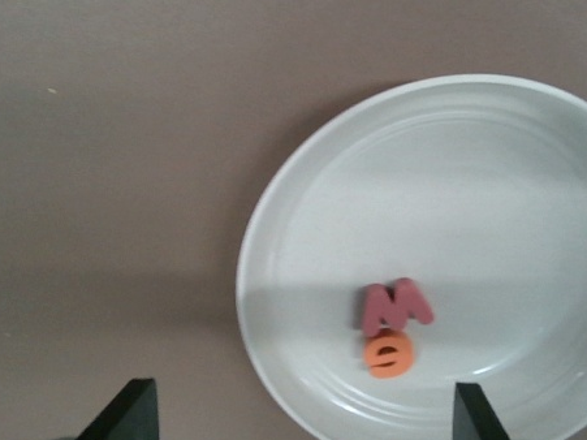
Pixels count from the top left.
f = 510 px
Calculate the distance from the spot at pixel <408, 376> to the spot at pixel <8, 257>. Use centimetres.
21 cm

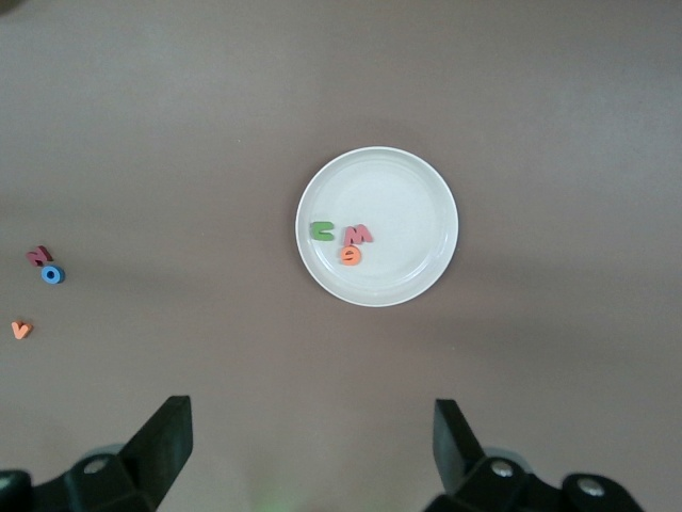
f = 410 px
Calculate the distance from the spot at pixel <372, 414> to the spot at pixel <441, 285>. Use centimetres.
22 cm

